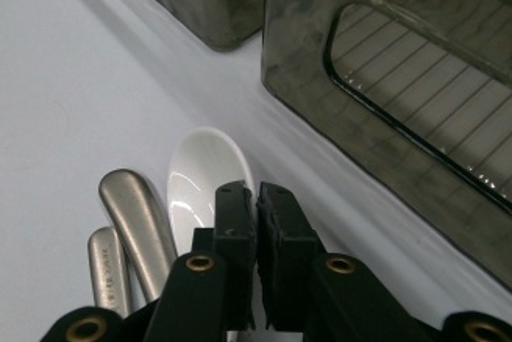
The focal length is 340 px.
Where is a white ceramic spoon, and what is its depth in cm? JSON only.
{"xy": [199, 180], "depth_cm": 11.8}
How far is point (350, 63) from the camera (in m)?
0.153
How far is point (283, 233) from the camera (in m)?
0.072
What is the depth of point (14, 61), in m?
0.171
